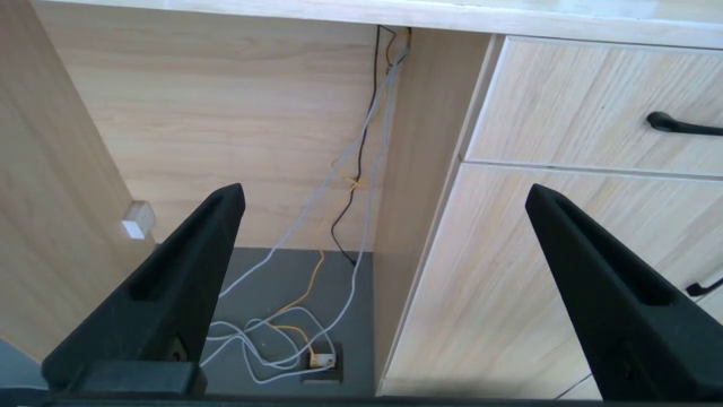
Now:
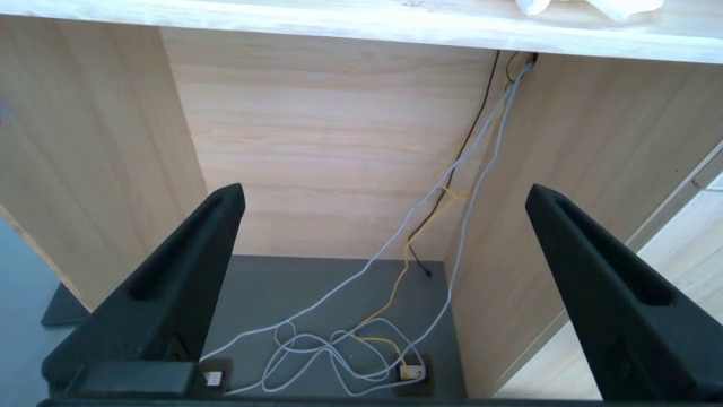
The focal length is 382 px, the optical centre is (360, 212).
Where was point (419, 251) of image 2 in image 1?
[343, 241]
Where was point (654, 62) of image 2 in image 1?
[449, 38]
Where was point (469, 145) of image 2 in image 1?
[370, 132]
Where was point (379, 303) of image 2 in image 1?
[299, 292]
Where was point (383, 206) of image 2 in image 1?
[300, 195]
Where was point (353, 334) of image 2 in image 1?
[268, 322]
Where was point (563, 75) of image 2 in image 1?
[419, 57]
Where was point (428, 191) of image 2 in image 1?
[342, 180]
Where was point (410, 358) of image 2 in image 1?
[322, 346]
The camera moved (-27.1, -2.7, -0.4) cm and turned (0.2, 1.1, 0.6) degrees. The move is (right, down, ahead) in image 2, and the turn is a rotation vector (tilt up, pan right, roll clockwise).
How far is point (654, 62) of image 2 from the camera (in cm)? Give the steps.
In image 1: (449, 38)
Lens distortion: small
Corrected for the turn = (449, 38) rotated by (-0.2, -1.1, -0.6) degrees = (439, 39)
Parallax in x = 439 - 654 = -215 px
Pixels from centre = 439 - 360 = 79 px
Depth = (focal length · move right - pixels from centre · move ahead) / parallax = (382 · (-27.1) - 79 · (-0.4)) / (-215) = (-10352.2 - (-31.6)) / (-215) = -10320.6 / (-215) = 48.0 cm
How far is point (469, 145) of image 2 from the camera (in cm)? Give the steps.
In image 1: (370, 132)
Lens distortion: small
Corrected for the turn = (370, 132) rotated by (-0.2, -1.1, -0.6) degrees = (362, 133)
Parallax in x = 362 - 469 = -107 px
Pixels from centre = 362 - 360 = 2 px
Depth = (focal length · move right - pixels from centre · move ahead) / parallax = (382 · (-27.1) - 2 · (-0.4)) / (-107) = (-10352.2 - (-0.8)) / (-107) = -10351.4 / (-107) = 96.7 cm
